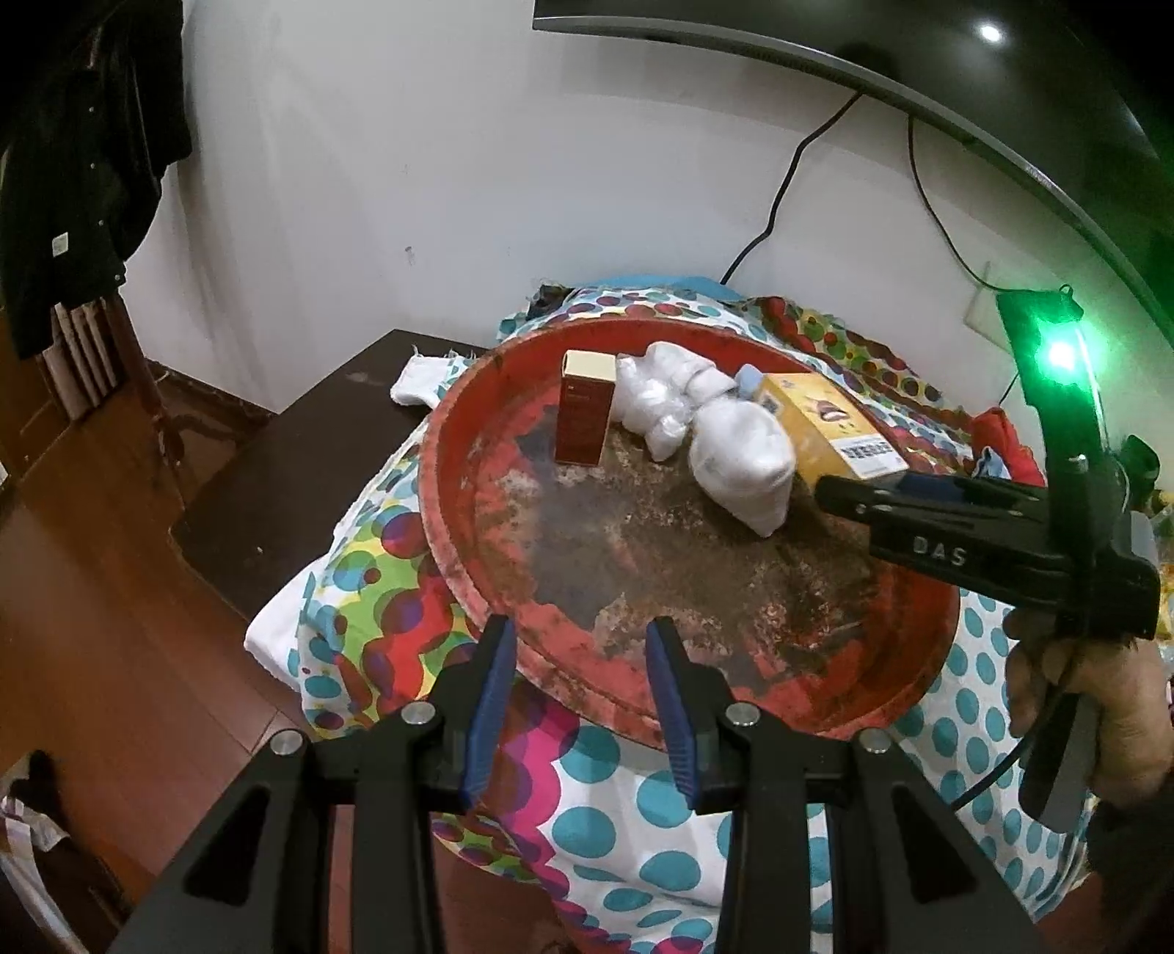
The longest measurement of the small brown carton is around 6.7cm.
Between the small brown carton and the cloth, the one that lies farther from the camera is the small brown carton.
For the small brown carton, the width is 2.7cm.
